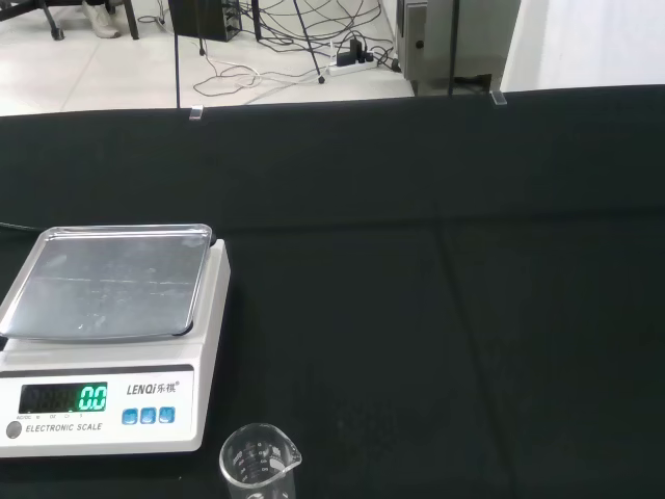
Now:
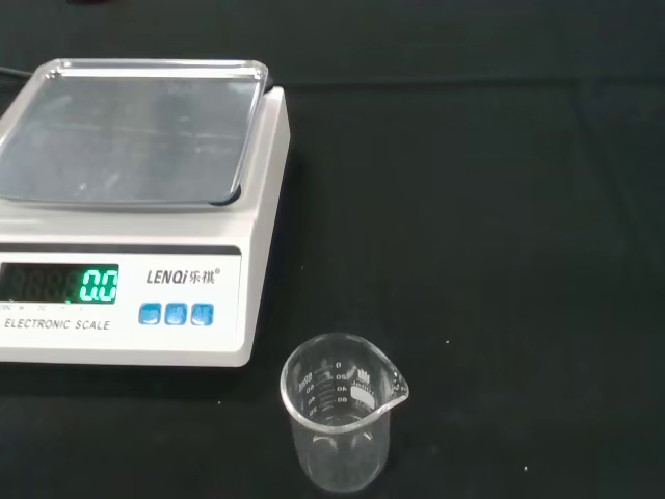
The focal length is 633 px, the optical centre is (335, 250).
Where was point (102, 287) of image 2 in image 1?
[95, 399]
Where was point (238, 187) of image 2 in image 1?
[191, 322]
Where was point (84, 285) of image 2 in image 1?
[82, 398]
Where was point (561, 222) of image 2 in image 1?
[423, 331]
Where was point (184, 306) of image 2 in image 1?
[154, 409]
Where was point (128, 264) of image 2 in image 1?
[113, 381]
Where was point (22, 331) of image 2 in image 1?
[39, 433]
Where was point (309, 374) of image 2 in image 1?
[239, 452]
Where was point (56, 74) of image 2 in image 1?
[53, 237]
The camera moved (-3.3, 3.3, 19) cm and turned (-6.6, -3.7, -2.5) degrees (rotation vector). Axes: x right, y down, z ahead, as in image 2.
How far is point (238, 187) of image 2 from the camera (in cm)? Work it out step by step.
Match in image 1: (191, 322)
Lens distortion: small
Corrected for the turn = (191, 322) rotated by (6.6, 3.7, 2.5) degrees = (233, 243)
Shift in y = 243 - 187 = 56 px
Pixels from centre = 243 - 250 = -7 px
Depth = (focal length * move down - pixels from centre * move ahead) / shift = (633 * 3.3 - (-7) * 19) / 56 = (2088.9 - (-133)) / 56 = 2221.9 / 56 = 39.7 cm
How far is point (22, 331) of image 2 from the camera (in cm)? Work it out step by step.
Match in image 1: (39, 433)
Lens distortion: small
Corrected for the turn = (39, 433) rotated by (6.6, 3.7, 2.5) degrees = (88, 341)
Shift in x = 88 - 22 = 66 px
Pixels from centre = 88 - 335 = -247 px
Depth = (focal length * move right - pixels from centre * move ahead) / shift = (633 * (-3.3) - (-247) * 19) / 66 = (-2088.9 - (-4693)) / 66 = 2604.1 / 66 = 39.5 cm
